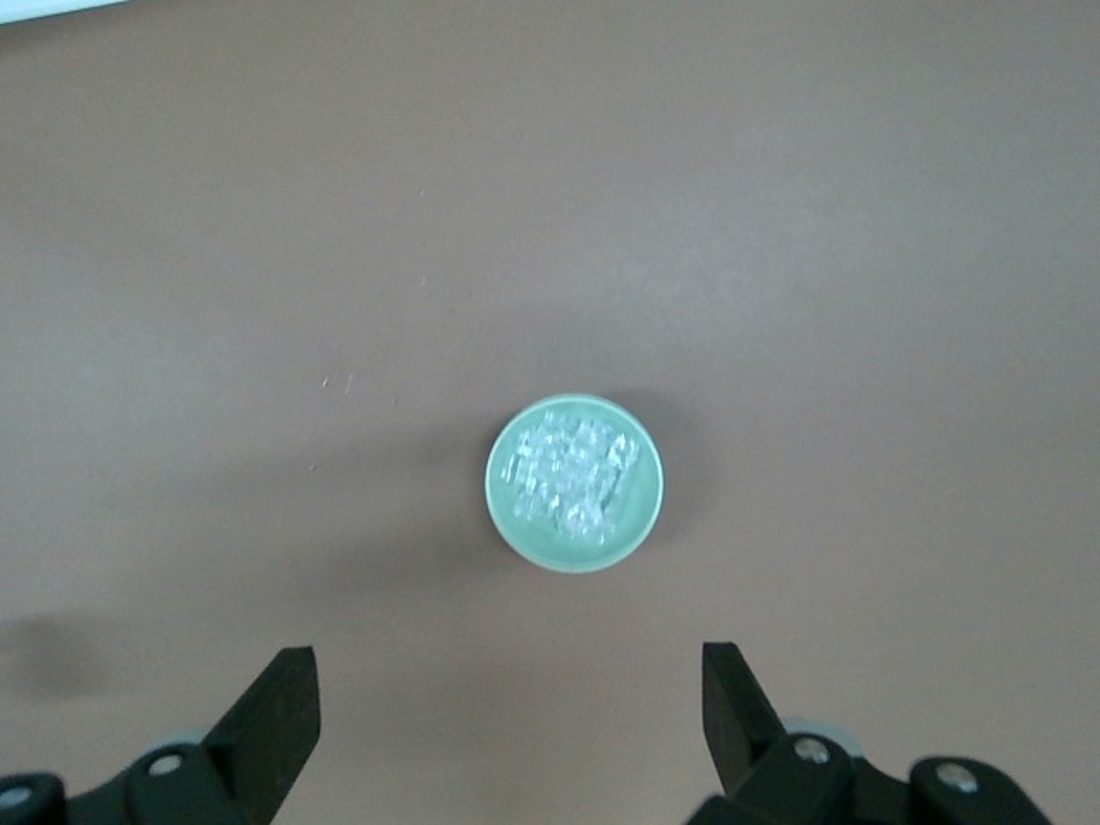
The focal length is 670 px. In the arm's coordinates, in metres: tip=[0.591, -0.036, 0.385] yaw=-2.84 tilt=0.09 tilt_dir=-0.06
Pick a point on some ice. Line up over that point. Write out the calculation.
Ice: pixel (571, 464)
Spot straight below the gripper: (573, 450)
Gap right in the image ≈ -0.002 m
Gap up in the image ≈ -0.012 m
Image right, in the arm's axes = (cos(yaw), sin(yaw)) = (cos(-2.84), sin(-2.84)) = (-0.955, -0.297)
Image up, in the arm's axes = (-sin(yaw), cos(yaw)) = (0.297, -0.955)
Move = gap right × image right + gap up × image up = -0.002 × (-0.955, -0.297) + (-0.012) × (0.297, -0.955) = (-0.002, 0.012) m
New position = tip + move = (0.591, -0.036) + (-0.002, 0.012) = (0.589, -0.024) m
Distance to move = √((-0.002)² + 0.012²) = 0.012 m
Lined up before moving (within 0.02 m)? 0.012 < 0.02, so yes
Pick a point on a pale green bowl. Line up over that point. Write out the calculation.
Pale green bowl: pixel (562, 554)
Spot straight below the gripper: (573, 450)
Gap right in the image ≈ -0.009 m
Gap up in the image ≈ -0.082 m
Image right, in the arm's axes = (cos(yaw), sin(yaw)) = (cos(-2.84), sin(-2.84)) = (-0.955, -0.297)
Image up, in the arm's axes = (-sin(yaw), cos(yaw)) = (0.297, -0.955)
Move = gap right × image right + gap up × image up = -0.009 × (-0.955, -0.297) + (-0.082) × (0.297, -0.955) = (-0.016, 0.081) m
New position = tip + move = (0.591, -0.036) + (-0.016, 0.081) = (0.575, 0.045) m
Distance to move = √((-0.016)² + 0.081²) = 0.083 m
Lined up before moving (within 0.02 m)? 0.083 ≥ 0.02, so no
